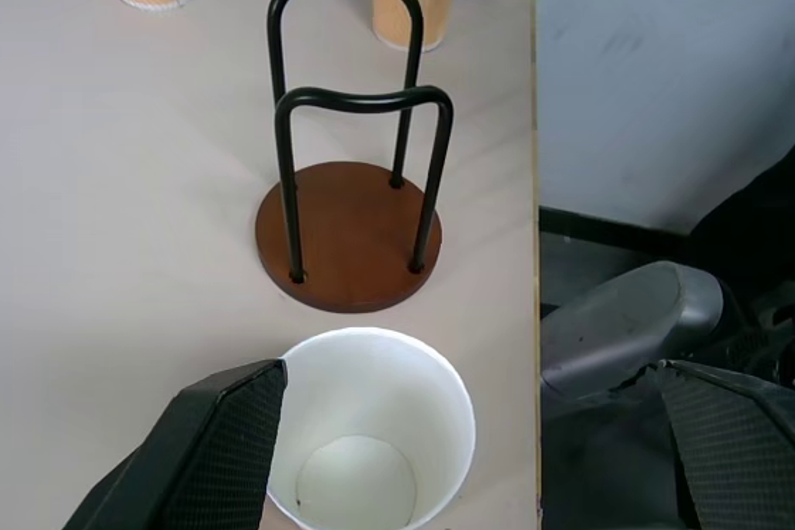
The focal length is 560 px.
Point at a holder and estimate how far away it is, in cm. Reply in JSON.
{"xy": [350, 264], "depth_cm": 29.8}
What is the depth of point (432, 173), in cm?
24.2
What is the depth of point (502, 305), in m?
0.307
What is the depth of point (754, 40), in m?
0.825
